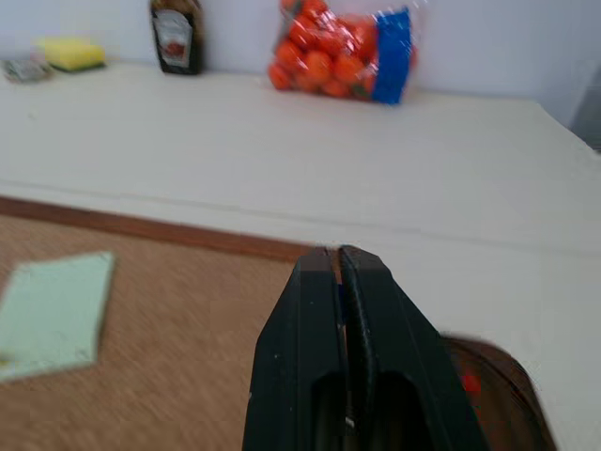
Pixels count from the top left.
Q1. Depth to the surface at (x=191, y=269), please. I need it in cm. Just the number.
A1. 21.9

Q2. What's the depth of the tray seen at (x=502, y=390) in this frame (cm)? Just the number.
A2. 16.8

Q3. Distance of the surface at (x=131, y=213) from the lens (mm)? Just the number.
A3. 280

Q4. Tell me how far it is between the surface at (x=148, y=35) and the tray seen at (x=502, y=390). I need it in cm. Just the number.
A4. 67.6

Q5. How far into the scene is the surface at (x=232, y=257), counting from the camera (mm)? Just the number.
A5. 230

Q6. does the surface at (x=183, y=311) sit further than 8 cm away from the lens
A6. yep

